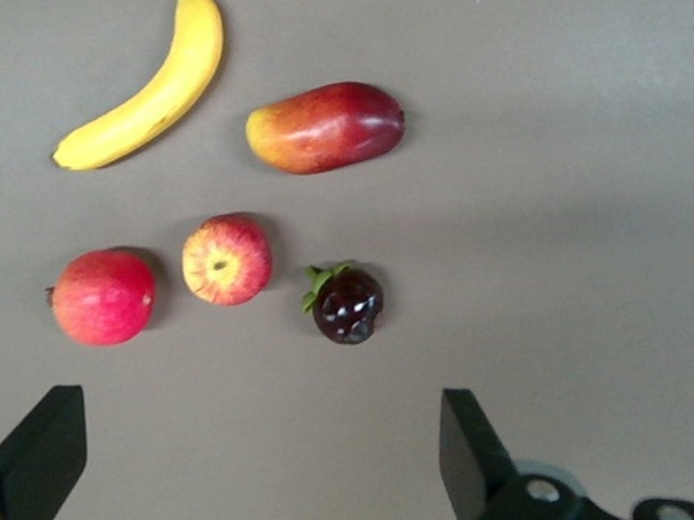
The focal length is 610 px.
Estimate the distance from the fingertips to the banana at x=187, y=72.
1) 354 mm
2) 610 mm
3) 1052 mm
1
What is the Euclidean distance from the gripper fingertips to the apple at x=227, y=254?
1) 166 mm
2) 297 mm
2
